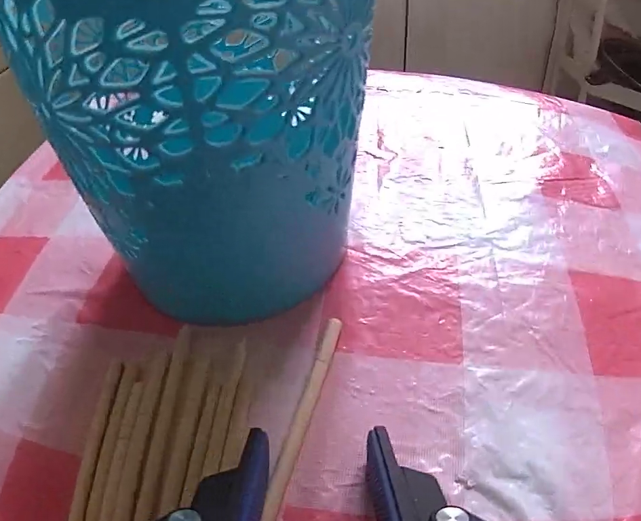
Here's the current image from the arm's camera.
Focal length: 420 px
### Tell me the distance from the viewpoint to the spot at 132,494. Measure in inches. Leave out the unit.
4.3

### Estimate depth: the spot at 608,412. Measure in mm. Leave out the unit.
120

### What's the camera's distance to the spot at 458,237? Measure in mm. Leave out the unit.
188

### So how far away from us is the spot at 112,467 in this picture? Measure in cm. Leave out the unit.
11.6

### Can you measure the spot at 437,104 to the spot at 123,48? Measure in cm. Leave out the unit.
26.2

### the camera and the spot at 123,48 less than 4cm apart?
no

